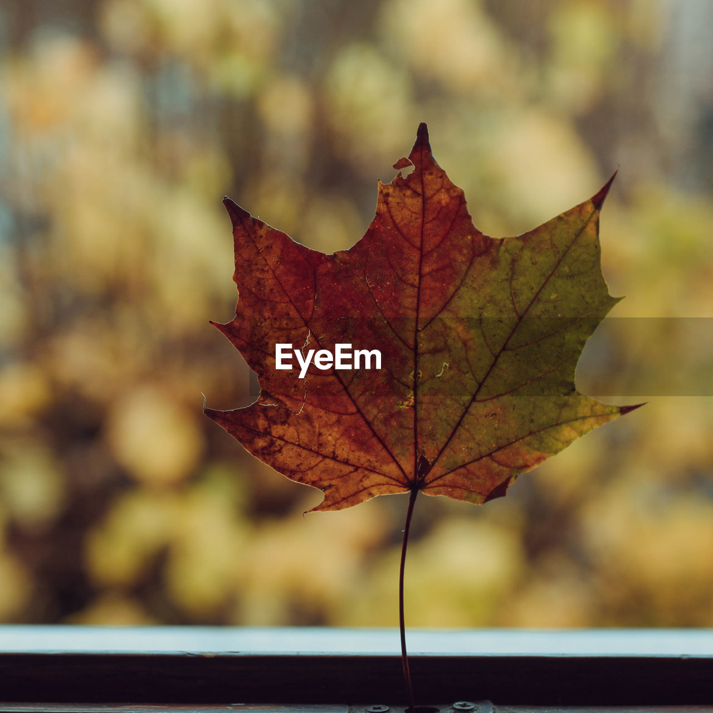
Tell me if the red-brown leaf portion at [428, 338] is wider than 9 centimeters. True or false? Answer: True
From where this photo was taken, how far away is the red-brown leaf portion at [428, 338] (centimetres)? Answer: 27.6 centimeters
